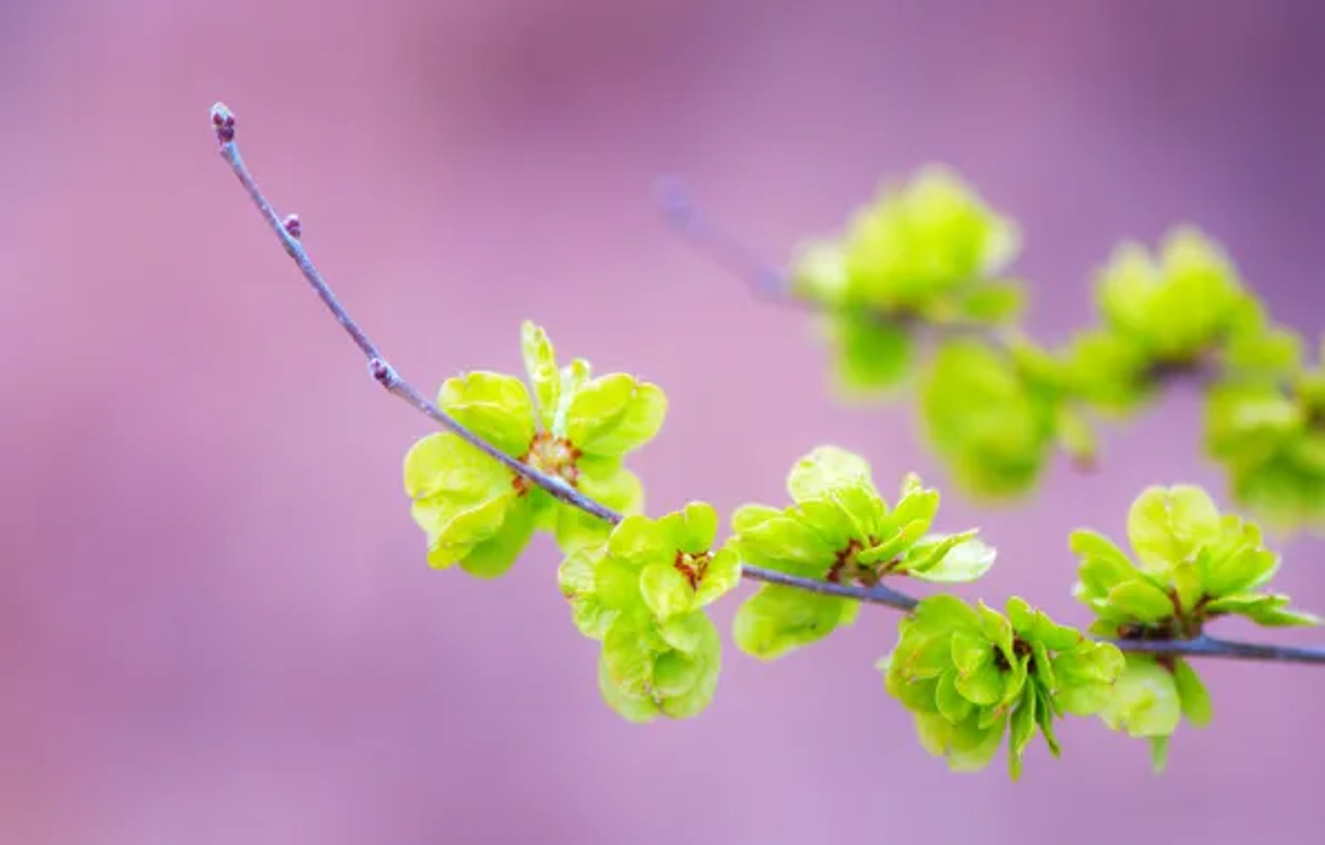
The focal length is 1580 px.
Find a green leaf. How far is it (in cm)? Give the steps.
Position in the image: (788, 621)
Edges: (732, 632), (857, 605)
Size in the image = √((857 - 732)² + (632 - 605)²) = 128 px
Physical size ≈ 1.2 cm
Depth = focal length · physical size / size in the image = 1580 · 1.2 / 128 = 14.8 cm
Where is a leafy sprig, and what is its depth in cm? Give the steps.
Position in the image: (1039, 385)
Edges: (674, 216), (1323, 430)
Size in the image = √((1323 - 674)² + (430 - 216)²) = 683 px
Physical size ≈ 9.5 cm
Depth = focal length · physical size / size in the image = 1580 · 9.5 / 683 = 22.0 cm
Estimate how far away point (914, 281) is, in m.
0.220
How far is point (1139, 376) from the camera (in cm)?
21.5
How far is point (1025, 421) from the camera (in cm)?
21.7
